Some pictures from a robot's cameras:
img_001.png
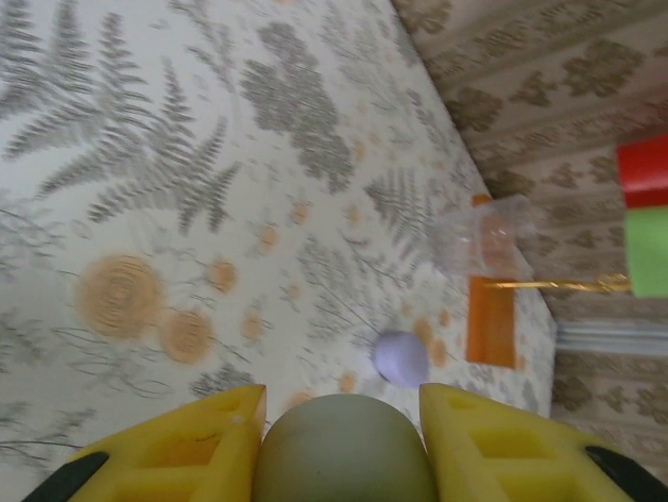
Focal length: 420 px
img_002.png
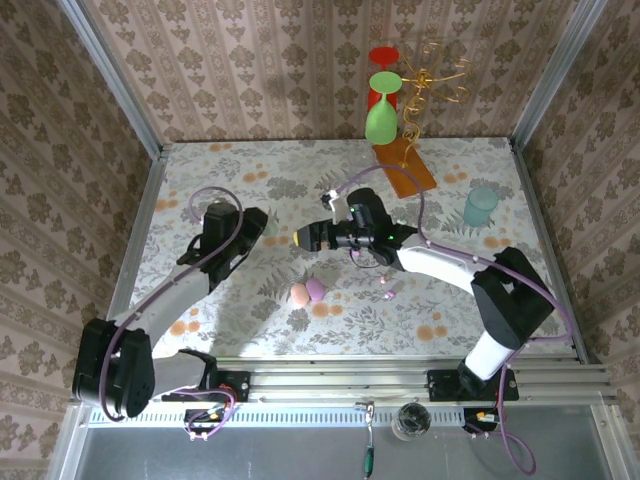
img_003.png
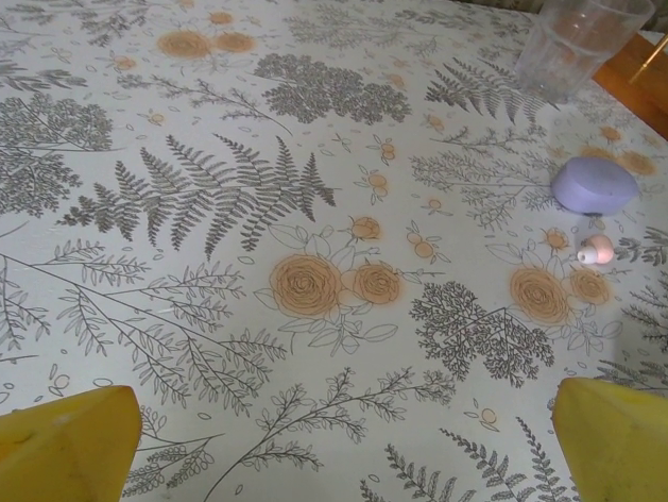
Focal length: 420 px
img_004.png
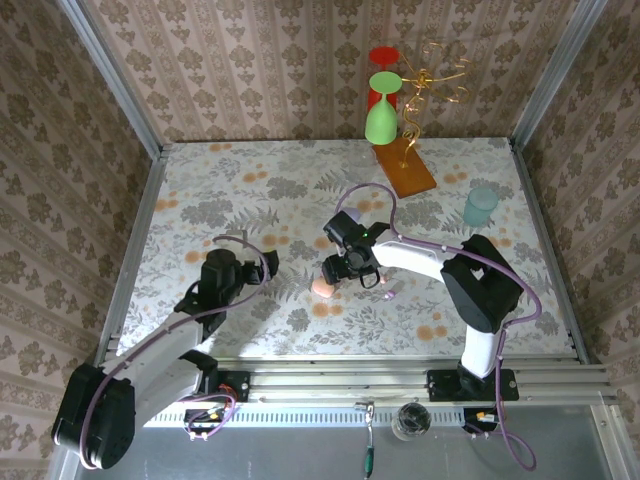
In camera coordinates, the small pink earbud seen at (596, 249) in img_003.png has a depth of 28 centimeters.
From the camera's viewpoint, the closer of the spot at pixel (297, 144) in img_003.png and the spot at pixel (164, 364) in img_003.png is the spot at pixel (164, 364) in img_003.png.
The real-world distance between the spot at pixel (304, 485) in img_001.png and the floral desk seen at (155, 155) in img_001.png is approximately 19 centimeters.
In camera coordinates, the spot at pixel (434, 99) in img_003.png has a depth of 36 centimeters.
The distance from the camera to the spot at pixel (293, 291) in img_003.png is 23 centimeters.
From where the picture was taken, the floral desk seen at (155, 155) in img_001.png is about 22 centimeters away.
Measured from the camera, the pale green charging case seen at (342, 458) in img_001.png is 7 centimeters away.
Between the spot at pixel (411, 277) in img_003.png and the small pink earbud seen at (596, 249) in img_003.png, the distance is 13 centimeters.
